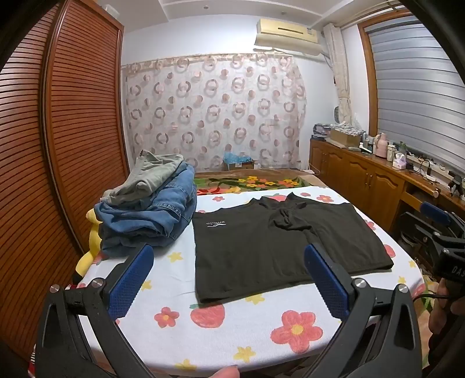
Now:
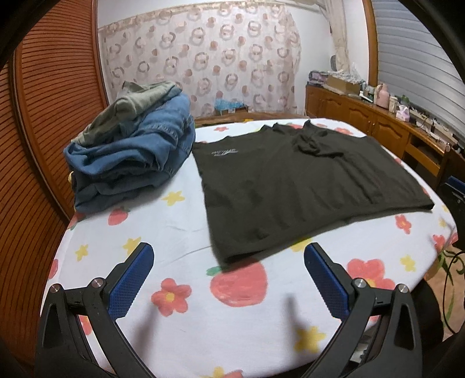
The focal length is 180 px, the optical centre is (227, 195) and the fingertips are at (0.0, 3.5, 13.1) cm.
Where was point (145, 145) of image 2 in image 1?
[158, 219]
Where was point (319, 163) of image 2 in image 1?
[287, 237]
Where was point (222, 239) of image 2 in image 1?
[201, 288]
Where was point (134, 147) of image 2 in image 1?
[149, 220]
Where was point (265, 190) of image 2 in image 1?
[237, 259]
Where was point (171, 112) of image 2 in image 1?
[177, 192]
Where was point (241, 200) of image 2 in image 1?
[219, 265]
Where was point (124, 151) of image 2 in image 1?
[143, 221]
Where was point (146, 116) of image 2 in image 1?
[158, 192]
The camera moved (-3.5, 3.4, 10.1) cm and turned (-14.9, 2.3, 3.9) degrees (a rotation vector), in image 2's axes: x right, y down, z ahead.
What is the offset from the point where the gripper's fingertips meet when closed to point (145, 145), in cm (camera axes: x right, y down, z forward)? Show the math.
Same point in image 1: (158, 219)
Lens distortion: too large to triangulate
Depth by eye ≈ 19.2 cm
Right of the camera ≈ -9.8 cm
Down from the camera ≈ -5.9 cm
Offset = (right, down, depth) - fingertips = (-9.8, -5.9, 19.2) - (0.0, 3.5, 13.1) = (-9.8, -9.4, 6.1) cm
Between the fingers? no
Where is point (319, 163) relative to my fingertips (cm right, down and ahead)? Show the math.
Same point in image 1: (287, 237)
Lens distortion: too large to triangulate
Depth by eye ≈ 24.8 cm
Right of the camera ≈ 14.1 cm
Down from the camera ≈ -4.9 cm
Offset = (right, down, depth) - fingertips = (14.1, -4.9, 24.8) - (0.0, 3.5, 13.1) = (14.1, -8.4, 11.7) cm
Between the fingers? no
